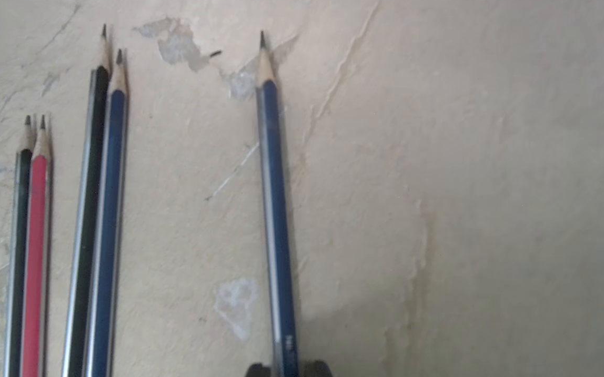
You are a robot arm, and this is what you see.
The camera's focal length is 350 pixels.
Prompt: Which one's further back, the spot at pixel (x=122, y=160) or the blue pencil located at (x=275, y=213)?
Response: the spot at pixel (x=122, y=160)

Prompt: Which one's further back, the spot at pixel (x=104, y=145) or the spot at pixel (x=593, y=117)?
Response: the spot at pixel (x=104, y=145)

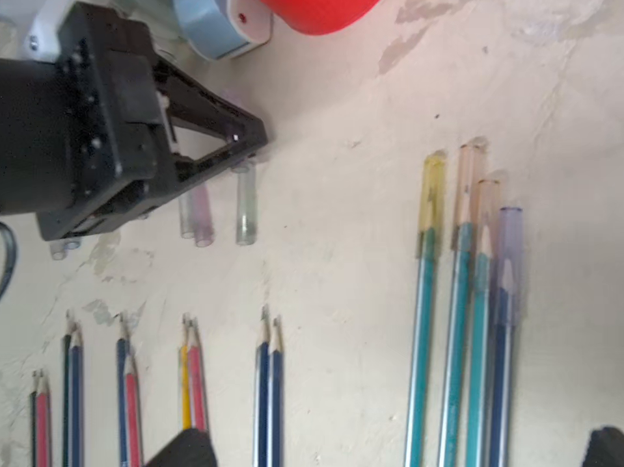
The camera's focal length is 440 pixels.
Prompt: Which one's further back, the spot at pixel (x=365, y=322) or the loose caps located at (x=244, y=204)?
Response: the loose caps located at (x=244, y=204)

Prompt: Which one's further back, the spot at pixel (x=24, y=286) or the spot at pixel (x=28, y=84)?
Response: the spot at pixel (x=24, y=286)

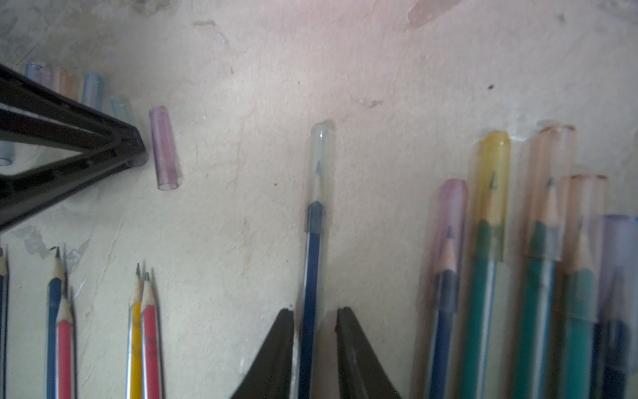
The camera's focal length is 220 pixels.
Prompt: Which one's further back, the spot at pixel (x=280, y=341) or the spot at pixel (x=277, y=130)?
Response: the spot at pixel (x=277, y=130)

